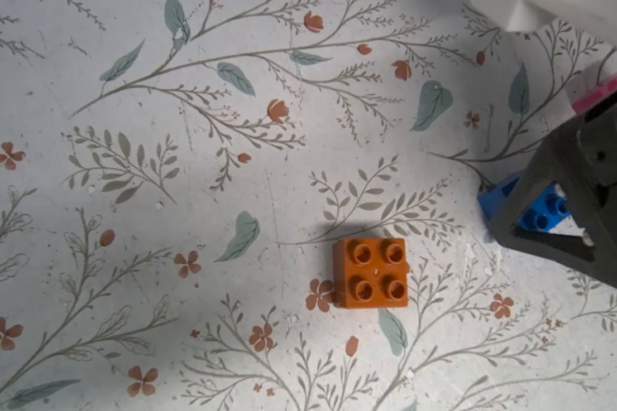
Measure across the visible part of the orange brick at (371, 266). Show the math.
True size ≈ 3.1 cm
Endpoints: (371, 238), (371, 308)
Apparent size = 308 - 238 = 70 px
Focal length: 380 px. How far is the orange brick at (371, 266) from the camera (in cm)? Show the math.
Distance from the camera = focal length * true size / apparent size = 380 * 3.1 / 70 = 16.8 cm
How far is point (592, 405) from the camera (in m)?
0.215
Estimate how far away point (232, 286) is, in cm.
18.5
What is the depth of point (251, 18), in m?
0.201
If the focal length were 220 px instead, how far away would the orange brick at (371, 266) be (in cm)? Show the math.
Distance from the camera = focal length * true size / apparent size = 220 * 3.1 / 70 = 9.7 cm
